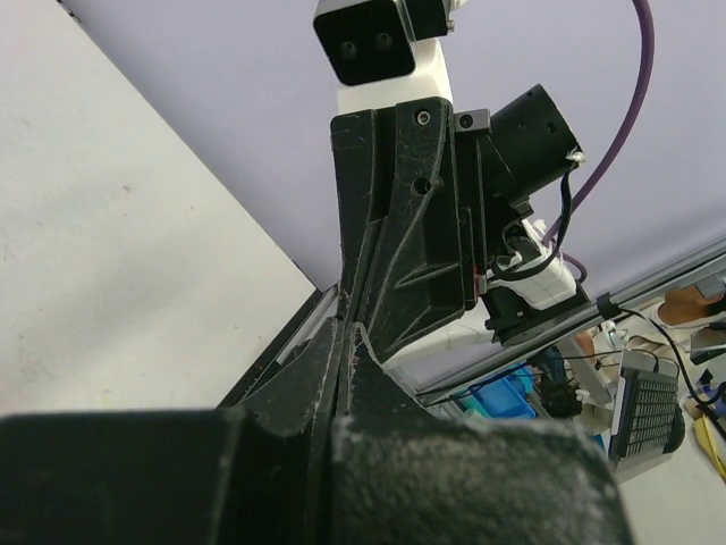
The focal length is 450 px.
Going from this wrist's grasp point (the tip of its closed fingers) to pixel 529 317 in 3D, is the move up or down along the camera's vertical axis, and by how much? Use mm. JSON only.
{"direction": "down", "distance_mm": 31}

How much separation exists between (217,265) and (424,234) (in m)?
0.56

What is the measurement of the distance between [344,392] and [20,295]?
0.54 m

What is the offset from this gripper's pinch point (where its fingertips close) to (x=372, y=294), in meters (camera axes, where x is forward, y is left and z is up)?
(0.018, -0.009, 0.011)

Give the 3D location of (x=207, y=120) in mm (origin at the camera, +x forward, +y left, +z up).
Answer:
(824, 285, 290)

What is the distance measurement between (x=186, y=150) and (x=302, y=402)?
31.85 inches

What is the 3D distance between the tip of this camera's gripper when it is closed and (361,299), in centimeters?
2.2

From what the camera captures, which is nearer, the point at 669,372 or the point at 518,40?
the point at 518,40

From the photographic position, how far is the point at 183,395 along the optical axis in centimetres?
55.3

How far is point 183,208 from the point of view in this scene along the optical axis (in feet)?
2.34

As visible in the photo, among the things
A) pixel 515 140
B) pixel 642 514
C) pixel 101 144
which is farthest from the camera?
pixel 642 514

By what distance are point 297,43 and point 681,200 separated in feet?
2.06

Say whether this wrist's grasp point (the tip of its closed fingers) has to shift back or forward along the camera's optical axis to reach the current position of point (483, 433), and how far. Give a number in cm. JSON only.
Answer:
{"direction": "back", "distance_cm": 11.6}

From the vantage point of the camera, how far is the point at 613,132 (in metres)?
0.62

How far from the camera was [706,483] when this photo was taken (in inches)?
81.61

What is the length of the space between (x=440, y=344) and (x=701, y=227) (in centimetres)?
43.2

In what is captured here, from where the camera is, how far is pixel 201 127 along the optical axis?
832 mm

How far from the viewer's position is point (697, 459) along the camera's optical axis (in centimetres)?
217.1

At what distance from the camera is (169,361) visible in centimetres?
56.4

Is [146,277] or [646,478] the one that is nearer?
[146,277]

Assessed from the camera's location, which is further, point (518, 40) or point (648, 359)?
point (648, 359)

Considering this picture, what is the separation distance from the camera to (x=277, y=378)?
95mm

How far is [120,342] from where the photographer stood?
530mm

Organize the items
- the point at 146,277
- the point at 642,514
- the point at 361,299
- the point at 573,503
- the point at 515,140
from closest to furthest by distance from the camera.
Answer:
the point at 573,503, the point at 361,299, the point at 515,140, the point at 146,277, the point at 642,514

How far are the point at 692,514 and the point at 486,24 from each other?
2406 millimetres

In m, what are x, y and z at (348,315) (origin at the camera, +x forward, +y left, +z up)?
(0.165, 0.004, -0.014)

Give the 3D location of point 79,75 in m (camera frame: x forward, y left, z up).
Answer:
(0.700, 0.446, 0.321)
